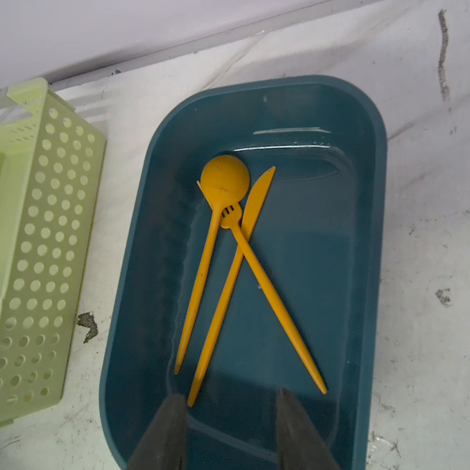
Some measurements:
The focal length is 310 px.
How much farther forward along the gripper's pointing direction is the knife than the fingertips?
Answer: ~17.9 centimetres.
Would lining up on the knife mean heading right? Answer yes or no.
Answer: Yes.
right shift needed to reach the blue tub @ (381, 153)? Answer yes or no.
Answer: Yes.
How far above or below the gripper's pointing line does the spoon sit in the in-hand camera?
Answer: 0.6 centimetres up.
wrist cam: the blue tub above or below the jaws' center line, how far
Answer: 4.7 centimetres up.
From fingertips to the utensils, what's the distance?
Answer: ~15.9 centimetres.
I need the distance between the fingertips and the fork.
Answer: ~13.7 centimetres.
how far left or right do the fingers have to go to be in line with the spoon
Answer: 0.2 centimetres right.
